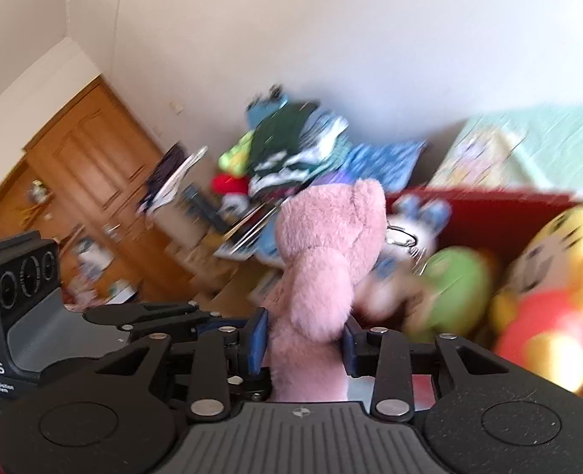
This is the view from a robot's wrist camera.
Question: How much is the distance from the green plush located at (454, 289) to point (125, 218)? (Unit: cm) Use a full sentence.
Answer: The segment joining the green plush located at (454, 289) and point (125, 218) has a length of 251 cm.

Question: Give me the range from the camera to the green plush located at (454, 289). (Unit: cm) Use a full sentence.
Answer: Looking through the camera, the green plush located at (454, 289) is about 24 cm away.

Question: How far does the wooden door located at (89, 183) lie from the point of view of this shot? (Unit: cm) Use a full sentence.
Answer: The estimated depth of the wooden door located at (89, 183) from the camera is 210 cm.

